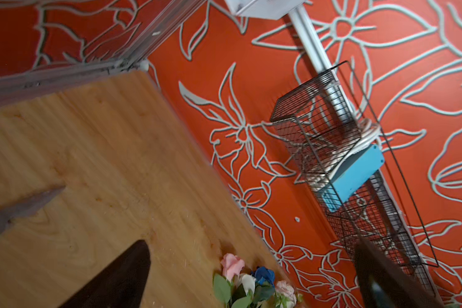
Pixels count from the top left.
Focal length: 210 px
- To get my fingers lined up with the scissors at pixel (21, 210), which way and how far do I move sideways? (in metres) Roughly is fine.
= left by 0.29
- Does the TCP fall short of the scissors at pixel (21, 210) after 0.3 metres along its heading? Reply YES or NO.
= NO.
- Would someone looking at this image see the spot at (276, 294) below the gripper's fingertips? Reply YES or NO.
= YES.
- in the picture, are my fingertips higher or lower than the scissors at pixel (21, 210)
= Lower.
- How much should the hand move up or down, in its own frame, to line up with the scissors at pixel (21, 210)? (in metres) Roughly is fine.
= down by 0.12
